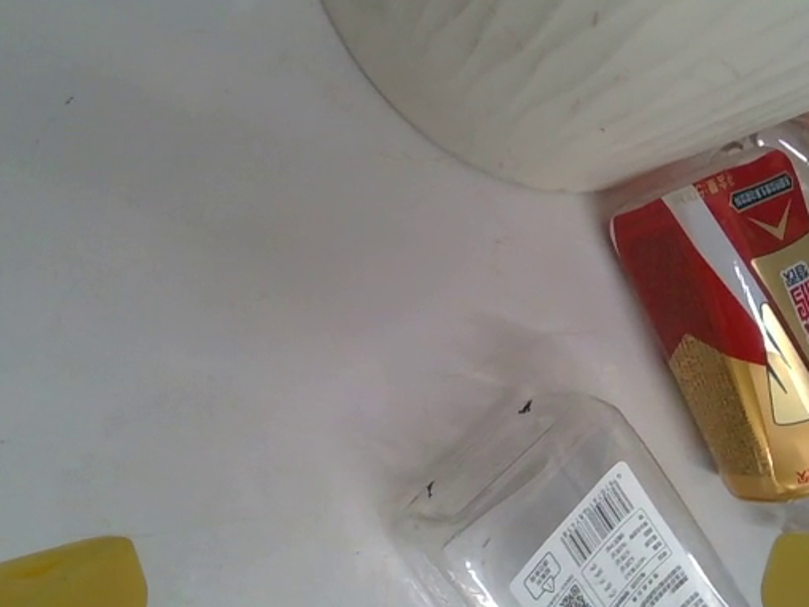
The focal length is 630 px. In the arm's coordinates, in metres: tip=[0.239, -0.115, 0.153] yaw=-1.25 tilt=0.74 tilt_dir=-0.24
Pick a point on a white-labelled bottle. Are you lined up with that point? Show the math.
White-labelled bottle: at (601, 590)
Going straight down, the gripper lands at: (280, 493)
Gap right in the picture ≈ 0.096 m
Gap up in the picture ≈ -0.033 m
Picture right, in the arm's axes = (cos(yaw), sin(yaw)) = (cos(-1.25), sin(-1.25)) = (0.315, -0.949)
Picture up, in the arm's axes = (-sin(yaw), cos(yaw)) = (0.949, 0.315)
Move = gap right · picture right + gap up · picture up = 0.096 · (0.315, -0.949) + (-0.033) · (0.949, 0.315) = (-0.001, -0.101) m
New position = tip + move = (0.239, -0.115) + (-0.001, -0.101) = (0.238, -0.216) m
Distance to move = √((-0.001)² + (-0.101)²) = 0.101 m
Lined up (within 0.02 m)? 0.101 ≥ 0.02, so no
